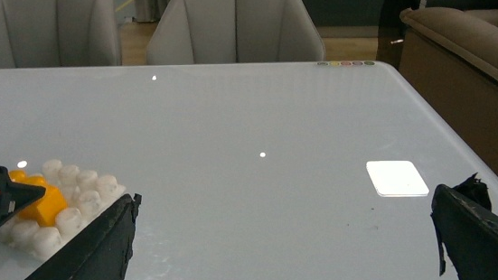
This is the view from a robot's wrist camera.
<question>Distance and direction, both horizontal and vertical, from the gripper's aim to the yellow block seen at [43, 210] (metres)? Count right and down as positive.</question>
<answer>(-0.223, 0.216)</answer>
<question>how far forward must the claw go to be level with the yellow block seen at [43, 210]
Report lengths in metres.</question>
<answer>0.210</answer>
